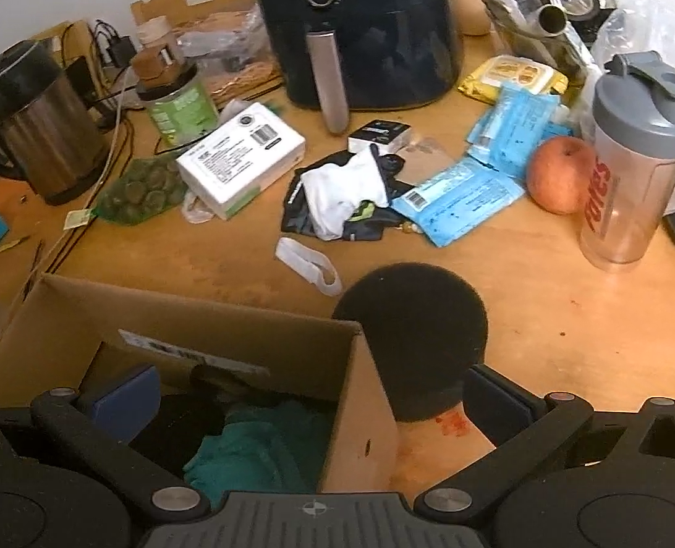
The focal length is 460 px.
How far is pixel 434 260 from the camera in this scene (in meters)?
0.424

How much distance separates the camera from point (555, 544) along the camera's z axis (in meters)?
0.051

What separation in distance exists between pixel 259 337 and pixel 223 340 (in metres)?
0.029

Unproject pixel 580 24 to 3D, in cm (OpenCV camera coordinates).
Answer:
(29.2, -28.9, 43.5)

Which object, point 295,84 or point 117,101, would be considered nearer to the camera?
point 295,84

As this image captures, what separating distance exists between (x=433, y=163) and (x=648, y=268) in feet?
0.825

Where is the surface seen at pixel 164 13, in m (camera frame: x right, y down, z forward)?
(-0.390, -0.592, 0.884)

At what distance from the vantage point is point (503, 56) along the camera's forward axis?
540mm

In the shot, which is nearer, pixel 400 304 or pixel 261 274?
pixel 400 304

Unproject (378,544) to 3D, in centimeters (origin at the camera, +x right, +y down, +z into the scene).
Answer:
(0.6, 3.6, 5.4)

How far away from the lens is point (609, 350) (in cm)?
33.0

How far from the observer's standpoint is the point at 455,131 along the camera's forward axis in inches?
20.83

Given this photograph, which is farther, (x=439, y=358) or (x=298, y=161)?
(x=298, y=161)

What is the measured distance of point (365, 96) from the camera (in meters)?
0.549

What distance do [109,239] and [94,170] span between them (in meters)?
0.176

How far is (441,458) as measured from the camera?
31.7 centimetres

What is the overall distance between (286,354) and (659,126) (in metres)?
0.277

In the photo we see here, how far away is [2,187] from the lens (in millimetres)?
761

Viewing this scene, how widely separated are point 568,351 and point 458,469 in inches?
5.13

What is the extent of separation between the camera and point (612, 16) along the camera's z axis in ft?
1.260

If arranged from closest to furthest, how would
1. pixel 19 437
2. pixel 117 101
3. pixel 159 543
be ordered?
pixel 159 543, pixel 19 437, pixel 117 101

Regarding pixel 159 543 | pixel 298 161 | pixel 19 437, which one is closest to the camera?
pixel 159 543

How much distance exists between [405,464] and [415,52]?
1.458 feet
